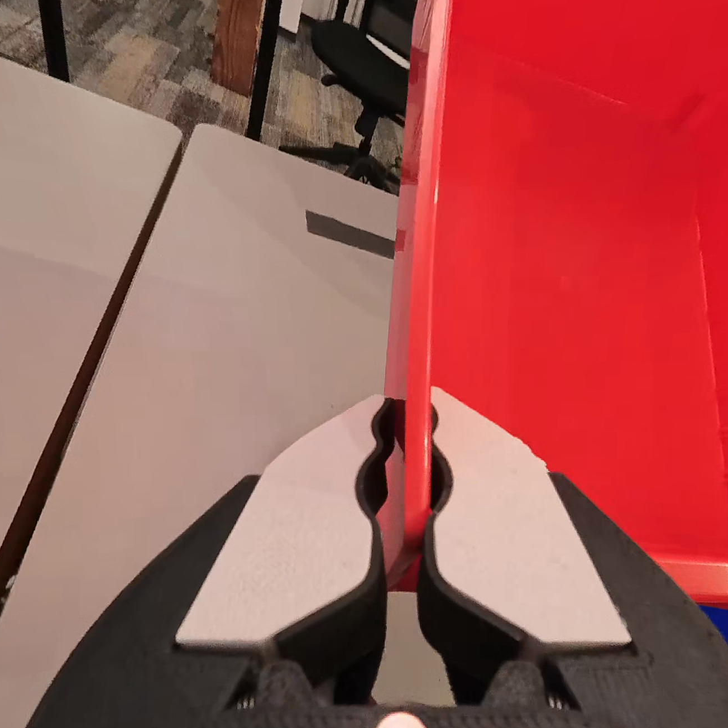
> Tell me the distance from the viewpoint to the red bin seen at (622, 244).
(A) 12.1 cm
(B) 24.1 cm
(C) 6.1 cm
(B) 24.1 cm
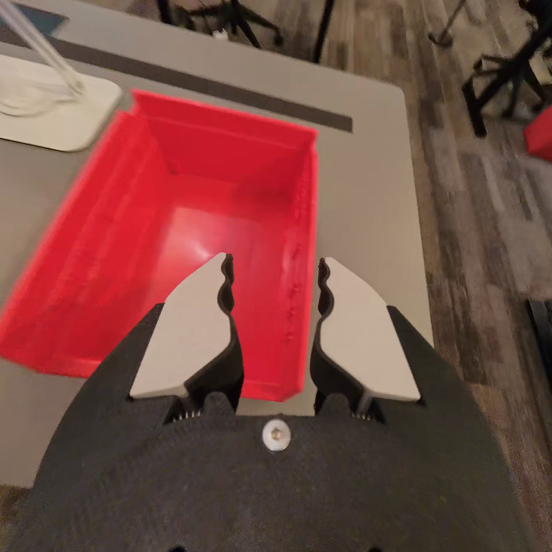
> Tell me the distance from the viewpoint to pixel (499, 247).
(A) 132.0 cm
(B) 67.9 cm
(A) 132.0 cm
